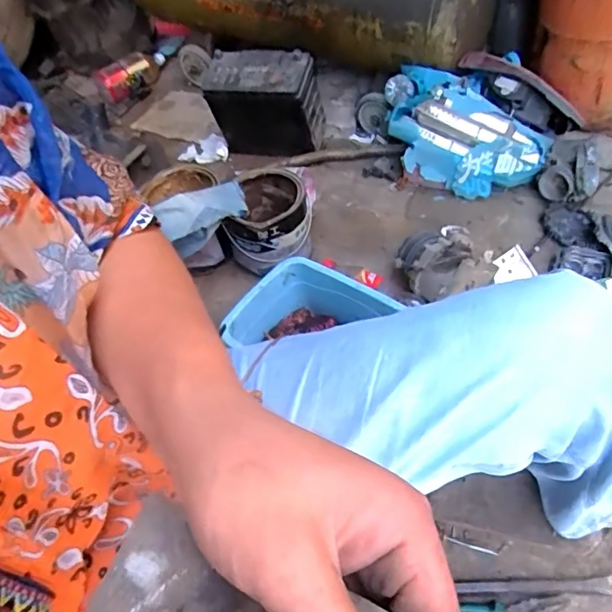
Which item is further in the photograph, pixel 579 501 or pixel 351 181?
pixel 351 181

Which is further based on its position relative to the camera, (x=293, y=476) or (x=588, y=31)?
(x=588, y=31)

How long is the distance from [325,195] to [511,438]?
0.902 meters

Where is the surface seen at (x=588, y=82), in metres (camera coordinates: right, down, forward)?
(0.582, -0.458, 1.014)

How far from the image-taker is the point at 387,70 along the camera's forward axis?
123.5cm

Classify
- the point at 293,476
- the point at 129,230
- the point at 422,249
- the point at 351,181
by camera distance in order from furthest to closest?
the point at 351,181 > the point at 422,249 > the point at 129,230 > the point at 293,476

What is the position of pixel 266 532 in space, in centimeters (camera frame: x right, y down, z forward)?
(-1.1, 6.5, 14.5)

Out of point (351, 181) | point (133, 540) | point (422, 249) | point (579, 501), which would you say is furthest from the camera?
point (351, 181)

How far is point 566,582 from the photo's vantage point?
0.604m

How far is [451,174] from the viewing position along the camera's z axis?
1.055 metres

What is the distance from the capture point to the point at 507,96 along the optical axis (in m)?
1.040

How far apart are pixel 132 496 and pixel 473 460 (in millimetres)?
243

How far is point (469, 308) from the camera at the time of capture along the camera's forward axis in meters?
0.358

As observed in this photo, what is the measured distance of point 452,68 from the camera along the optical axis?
42.82 inches

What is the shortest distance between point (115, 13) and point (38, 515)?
5.645 ft

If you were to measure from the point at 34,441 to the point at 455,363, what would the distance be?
0.825 feet

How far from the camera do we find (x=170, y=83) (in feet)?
4.979

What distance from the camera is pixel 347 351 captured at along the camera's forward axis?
0.397 metres

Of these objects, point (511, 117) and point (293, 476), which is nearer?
point (293, 476)

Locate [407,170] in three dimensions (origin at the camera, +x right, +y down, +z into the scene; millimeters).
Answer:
(224, -293, 1097)

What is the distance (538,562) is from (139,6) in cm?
179.3

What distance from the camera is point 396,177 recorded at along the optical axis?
1.162m

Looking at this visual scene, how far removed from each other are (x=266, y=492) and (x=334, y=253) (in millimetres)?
906
